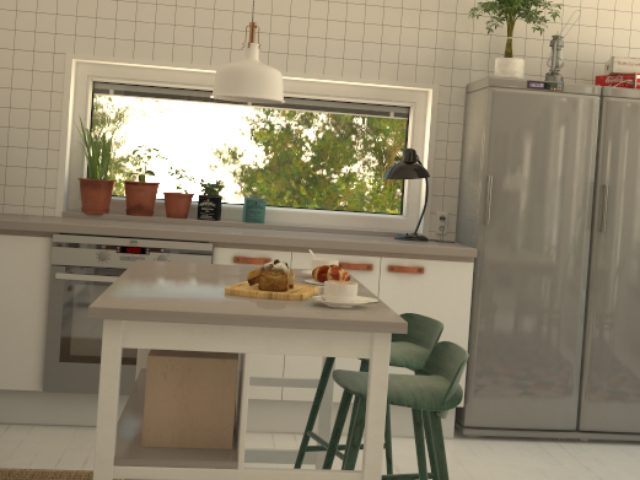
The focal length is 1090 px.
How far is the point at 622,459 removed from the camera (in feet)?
16.6

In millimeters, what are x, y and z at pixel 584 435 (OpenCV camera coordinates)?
(1299, 961, 5322)

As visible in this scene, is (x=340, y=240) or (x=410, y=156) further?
(x=410, y=156)

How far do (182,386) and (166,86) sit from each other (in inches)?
121

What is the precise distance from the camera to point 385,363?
2.83 m

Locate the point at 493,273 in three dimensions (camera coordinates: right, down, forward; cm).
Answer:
(84, 16, 522)

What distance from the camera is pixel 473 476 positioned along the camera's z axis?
4.61m

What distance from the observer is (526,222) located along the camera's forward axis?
5214 mm

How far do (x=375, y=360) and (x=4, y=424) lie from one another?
2.81m

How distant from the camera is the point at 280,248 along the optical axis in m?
5.10

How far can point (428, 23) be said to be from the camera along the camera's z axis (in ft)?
18.5

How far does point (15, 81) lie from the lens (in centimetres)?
549

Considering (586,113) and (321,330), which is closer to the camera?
(321,330)

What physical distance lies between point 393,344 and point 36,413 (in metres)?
2.04

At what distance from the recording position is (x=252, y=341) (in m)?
2.80

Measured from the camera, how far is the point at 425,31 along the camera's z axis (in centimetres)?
564

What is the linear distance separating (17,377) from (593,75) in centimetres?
327

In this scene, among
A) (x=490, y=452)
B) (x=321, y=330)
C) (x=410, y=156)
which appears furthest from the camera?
(x=410, y=156)

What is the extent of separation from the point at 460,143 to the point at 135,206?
5.58 feet

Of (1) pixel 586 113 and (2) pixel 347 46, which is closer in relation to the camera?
(1) pixel 586 113

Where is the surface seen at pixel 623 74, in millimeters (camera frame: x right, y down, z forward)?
(1521, -831, 5347)

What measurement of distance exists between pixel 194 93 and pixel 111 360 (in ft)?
10.4

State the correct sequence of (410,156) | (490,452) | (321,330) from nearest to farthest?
(321,330) < (490,452) < (410,156)
